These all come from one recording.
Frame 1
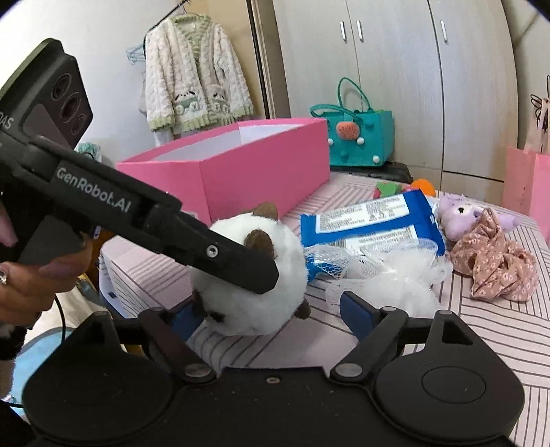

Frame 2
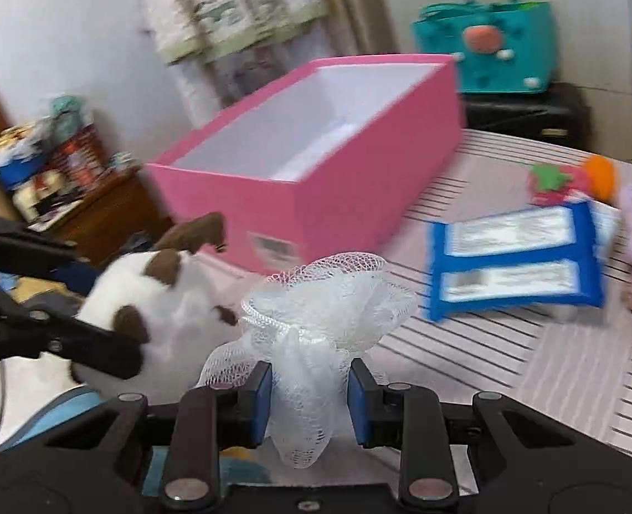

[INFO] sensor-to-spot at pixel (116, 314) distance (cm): 16.3
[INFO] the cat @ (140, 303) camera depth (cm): 16.7
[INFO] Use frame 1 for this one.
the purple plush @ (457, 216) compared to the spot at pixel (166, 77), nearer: purple plush @ (457, 216)
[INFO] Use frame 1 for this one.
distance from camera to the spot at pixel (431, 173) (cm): 89.9
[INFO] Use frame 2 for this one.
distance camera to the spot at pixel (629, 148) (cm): 85.4
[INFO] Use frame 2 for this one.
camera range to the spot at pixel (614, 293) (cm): 24.4
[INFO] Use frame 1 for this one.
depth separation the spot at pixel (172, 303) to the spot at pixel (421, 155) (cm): 67.3
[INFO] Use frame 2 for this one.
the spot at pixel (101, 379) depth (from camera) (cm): 16.2
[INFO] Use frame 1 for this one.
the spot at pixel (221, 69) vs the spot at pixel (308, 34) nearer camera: spot at pixel (308, 34)
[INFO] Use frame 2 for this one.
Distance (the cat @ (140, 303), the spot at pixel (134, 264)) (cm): 2.6
